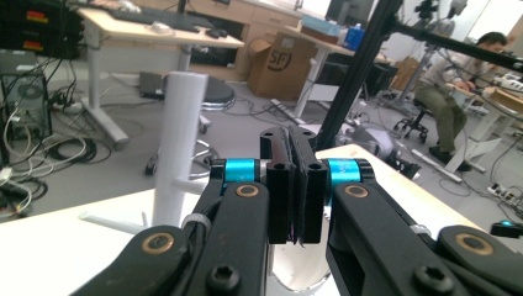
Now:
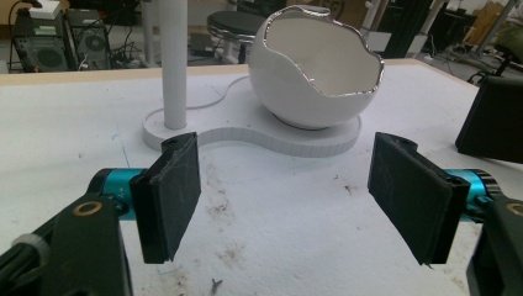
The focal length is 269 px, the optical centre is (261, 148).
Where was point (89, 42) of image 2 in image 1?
[23, 91]
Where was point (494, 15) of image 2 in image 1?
[411, 68]
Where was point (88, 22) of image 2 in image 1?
[23, 70]
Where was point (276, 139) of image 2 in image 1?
out of view
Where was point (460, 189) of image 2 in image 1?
on the gripper
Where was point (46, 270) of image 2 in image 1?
on the gripper
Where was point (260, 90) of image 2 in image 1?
hidden
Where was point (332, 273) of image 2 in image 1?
out of view
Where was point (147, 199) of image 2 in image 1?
on the gripper
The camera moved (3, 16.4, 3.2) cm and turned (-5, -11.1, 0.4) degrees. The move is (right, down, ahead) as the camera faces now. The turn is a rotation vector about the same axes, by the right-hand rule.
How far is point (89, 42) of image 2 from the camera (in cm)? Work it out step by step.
Same point in image 1: (23, 91)
Lens distortion: small
Corrected for the turn = (23, 91) rotated by (5, 11.1, -0.4) degrees = (99, 77)
Disparity in y = 77 - 42 = 35 px
Pixels from centre = 77 - 148 = -71 px
Depth = (focal length * move down - pixels from centre * move ahead) / disparity = (269 * 16.4 - (-71) * 3.2) / 35 = (4411.6 - (-227.2)) / 35 = 4638.8 / 35 = 132.5 cm
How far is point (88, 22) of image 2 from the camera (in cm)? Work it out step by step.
Same point in image 1: (23, 70)
Lens distortion: small
Corrected for the turn = (23, 70) rotated by (5, 11.1, -0.4) degrees = (98, 58)
Disparity in y = 58 - 22 = 36 px
Pixels from centre = 58 - 148 = -90 px
Depth = (focal length * move down - pixels from centre * move ahead) / disparity = (269 * 16.4 - (-90) * 3.2) / 36 = (4411.6 - (-288)) / 36 = 4699.6 / 36 = 130.5 cm
